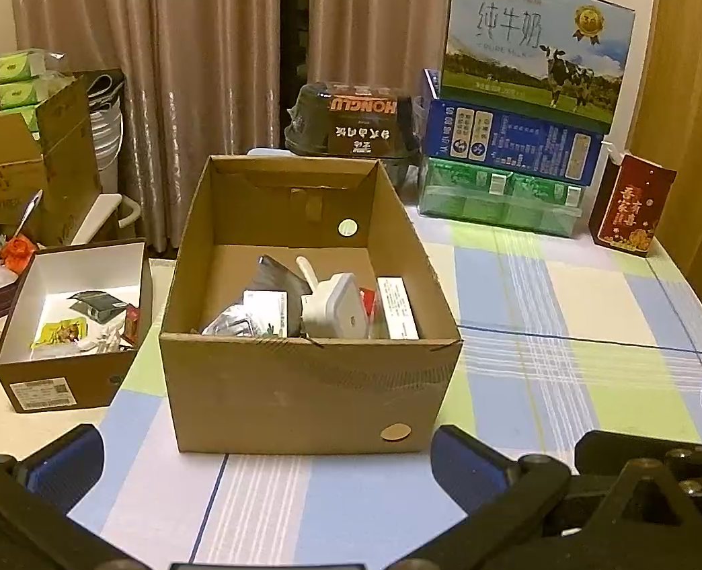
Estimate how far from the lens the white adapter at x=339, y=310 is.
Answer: 38.2cm
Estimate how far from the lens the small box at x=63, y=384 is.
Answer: 69.2cm
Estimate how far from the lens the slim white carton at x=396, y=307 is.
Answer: 46.9cm
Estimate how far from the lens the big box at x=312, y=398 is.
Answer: 36.4cm
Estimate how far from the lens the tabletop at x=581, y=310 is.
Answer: 63.4cm
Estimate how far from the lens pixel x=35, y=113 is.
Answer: 95.1cm
